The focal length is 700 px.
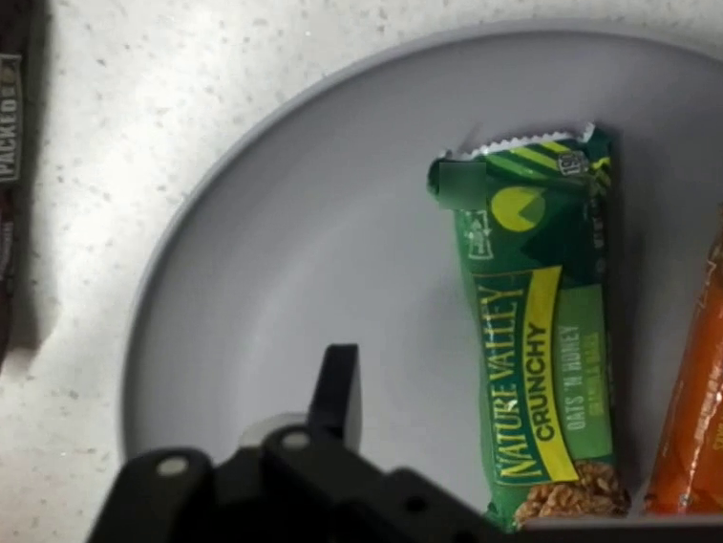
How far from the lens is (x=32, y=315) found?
0.239 meters

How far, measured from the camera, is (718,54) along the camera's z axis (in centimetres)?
17.7

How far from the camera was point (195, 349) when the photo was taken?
8.97 inches

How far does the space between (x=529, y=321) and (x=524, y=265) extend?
0.053 feet

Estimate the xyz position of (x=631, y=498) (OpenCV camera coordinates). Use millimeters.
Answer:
(91, 77, 228)

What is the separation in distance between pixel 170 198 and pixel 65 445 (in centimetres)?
10.0

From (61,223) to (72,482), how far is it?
96 mm

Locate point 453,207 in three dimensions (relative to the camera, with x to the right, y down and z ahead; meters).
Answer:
(0.025, -0.017, 0.190)

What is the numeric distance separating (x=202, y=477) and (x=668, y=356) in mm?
163

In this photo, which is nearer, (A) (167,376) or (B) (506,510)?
(B) (506,510)

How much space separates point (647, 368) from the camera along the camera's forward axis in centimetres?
21.6

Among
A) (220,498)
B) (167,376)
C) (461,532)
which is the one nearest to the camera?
(461,532)

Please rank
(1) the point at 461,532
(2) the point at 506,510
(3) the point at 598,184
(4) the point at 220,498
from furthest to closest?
(2) the point at 506,510 > (3) the point at 598,184 > (4) the point at 220,498 > (1) the point at 461,532

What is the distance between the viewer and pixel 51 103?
0.217 meters

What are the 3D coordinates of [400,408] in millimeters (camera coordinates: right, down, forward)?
(13, 46, 230)

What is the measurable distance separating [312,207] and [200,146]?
39 mm

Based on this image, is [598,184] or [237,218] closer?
[598,184]

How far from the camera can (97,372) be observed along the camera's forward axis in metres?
0.243

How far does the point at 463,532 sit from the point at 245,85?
15.9 cm

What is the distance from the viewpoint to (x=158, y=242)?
0.680 feet

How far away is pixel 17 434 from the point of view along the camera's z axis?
0.254 meters

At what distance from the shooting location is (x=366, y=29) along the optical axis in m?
0.200

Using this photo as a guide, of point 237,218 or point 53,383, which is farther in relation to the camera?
point 53,383
